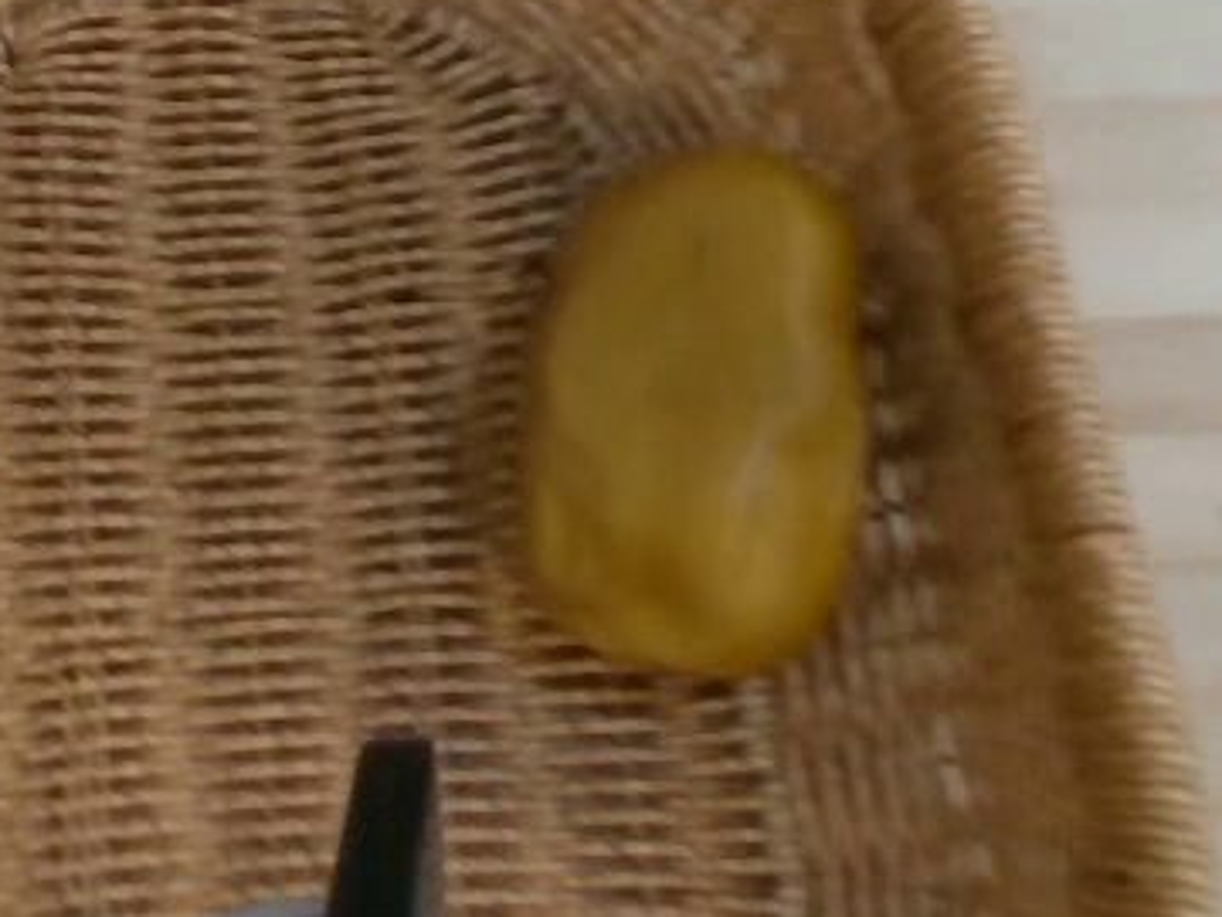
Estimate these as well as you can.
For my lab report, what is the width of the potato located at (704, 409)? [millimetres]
54 mm
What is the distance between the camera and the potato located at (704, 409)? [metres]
0.324 m
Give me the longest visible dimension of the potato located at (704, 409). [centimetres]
8.8 cm
